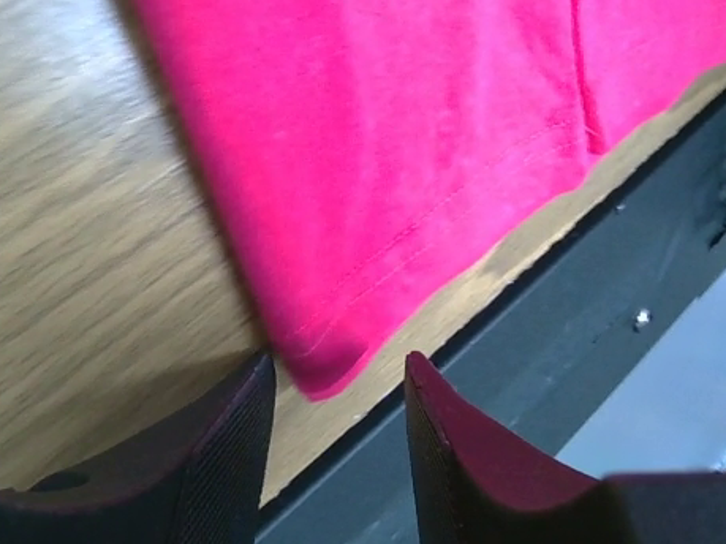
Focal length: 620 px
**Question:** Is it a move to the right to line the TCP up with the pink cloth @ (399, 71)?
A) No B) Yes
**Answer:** B

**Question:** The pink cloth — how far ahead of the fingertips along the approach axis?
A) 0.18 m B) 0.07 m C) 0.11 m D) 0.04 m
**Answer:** D

